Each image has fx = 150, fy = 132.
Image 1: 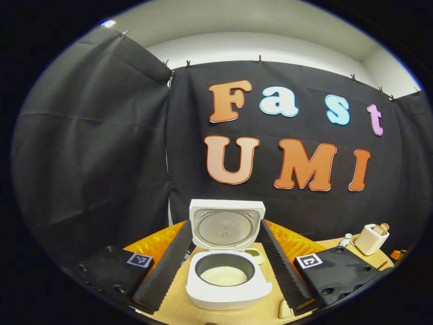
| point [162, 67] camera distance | 78.4 cm |
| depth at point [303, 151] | 68.5 cm |
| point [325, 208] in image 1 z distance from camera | 64.6 cm |
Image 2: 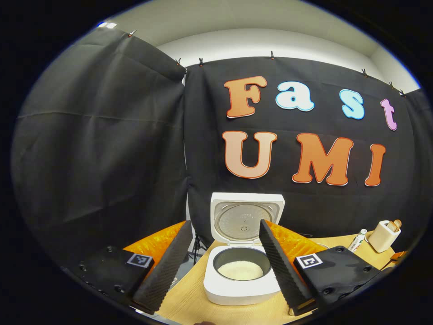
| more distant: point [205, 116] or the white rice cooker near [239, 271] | Point [205, 116] |
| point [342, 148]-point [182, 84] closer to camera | Point [342, 148] |
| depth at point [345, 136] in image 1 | 59.7 cm |
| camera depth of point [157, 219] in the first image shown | 86.8 cm |
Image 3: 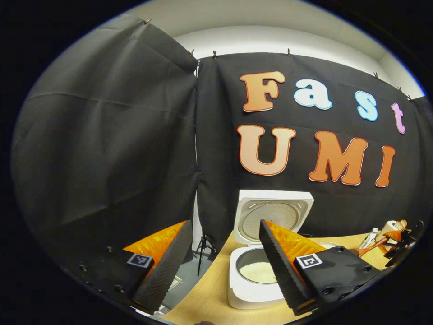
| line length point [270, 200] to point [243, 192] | 7.9 cm |
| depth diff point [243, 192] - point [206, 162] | -55.8 cm |
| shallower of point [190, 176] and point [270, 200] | Point [270, 200] |
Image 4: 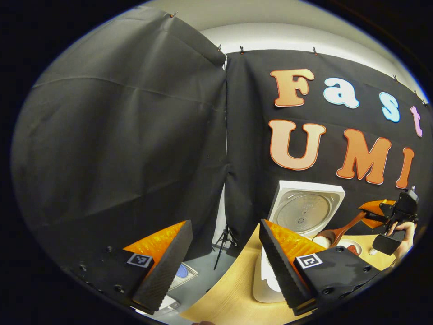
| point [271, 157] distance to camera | 80.6 cm |
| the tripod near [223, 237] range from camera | 122.2 cm |
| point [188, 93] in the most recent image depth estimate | 57.0 cm |
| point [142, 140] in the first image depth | 73.7 cm |
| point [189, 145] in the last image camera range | 63.4 cm |
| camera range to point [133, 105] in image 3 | 45.0 cm |
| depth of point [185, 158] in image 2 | 101.1 cm |
